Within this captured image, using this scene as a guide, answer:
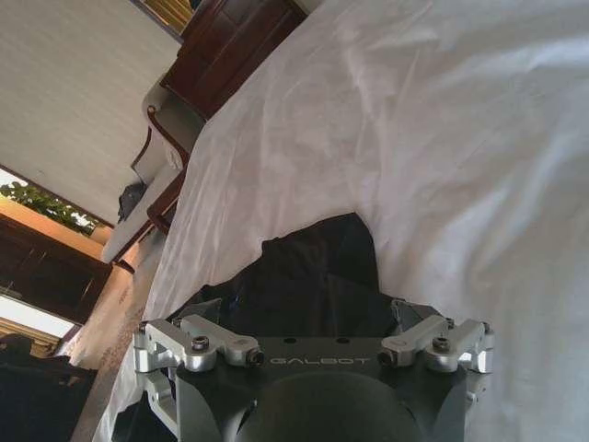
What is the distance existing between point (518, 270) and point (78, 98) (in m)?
3.963

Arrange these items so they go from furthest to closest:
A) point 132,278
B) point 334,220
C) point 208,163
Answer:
point 132,278 > point 208,163 > point 334,220

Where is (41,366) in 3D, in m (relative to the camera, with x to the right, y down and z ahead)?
(-2.182, 1.250, 3.136)

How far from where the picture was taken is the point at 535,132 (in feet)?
1.052

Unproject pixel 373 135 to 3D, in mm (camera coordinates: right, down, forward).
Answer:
(119, -126, 514)

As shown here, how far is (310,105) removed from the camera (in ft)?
2.484

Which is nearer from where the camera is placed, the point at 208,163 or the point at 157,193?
the point at 208,163

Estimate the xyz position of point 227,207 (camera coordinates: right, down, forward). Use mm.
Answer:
(-137, -36, 789)

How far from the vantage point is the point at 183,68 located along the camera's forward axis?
276.9 cm

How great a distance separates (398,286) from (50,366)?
12.433 ft

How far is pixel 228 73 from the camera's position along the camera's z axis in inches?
110.13

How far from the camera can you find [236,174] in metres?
0.864

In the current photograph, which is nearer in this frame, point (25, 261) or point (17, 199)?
point (25, 261)

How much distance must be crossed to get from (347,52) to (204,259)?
1.719 ft

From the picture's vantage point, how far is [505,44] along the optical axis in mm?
401

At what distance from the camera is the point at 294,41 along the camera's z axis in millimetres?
1227

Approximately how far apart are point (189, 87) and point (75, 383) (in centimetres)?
278.4

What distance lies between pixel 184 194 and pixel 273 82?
0.480m

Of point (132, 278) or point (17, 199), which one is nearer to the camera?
point (132, 278)

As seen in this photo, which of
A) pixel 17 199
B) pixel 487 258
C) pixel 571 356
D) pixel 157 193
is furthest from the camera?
pixel 17 199

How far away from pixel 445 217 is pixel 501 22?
268 mm

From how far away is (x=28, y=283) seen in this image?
4149 mm

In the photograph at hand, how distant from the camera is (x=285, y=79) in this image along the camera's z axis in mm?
989
